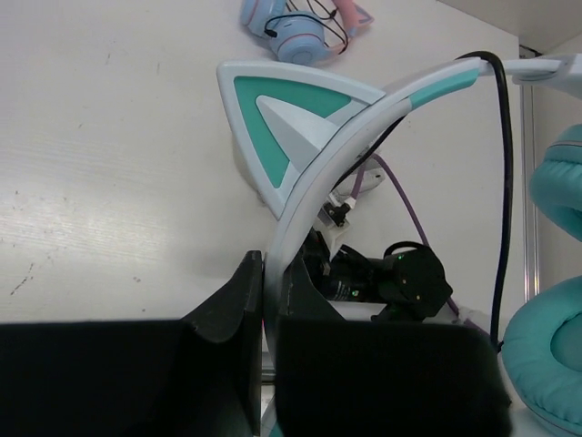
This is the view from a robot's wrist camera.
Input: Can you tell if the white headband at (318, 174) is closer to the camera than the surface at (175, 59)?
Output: yes
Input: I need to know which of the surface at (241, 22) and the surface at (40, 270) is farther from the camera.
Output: the surface at (241, 22)
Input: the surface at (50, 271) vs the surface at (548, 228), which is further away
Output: the surface at (548, 228)
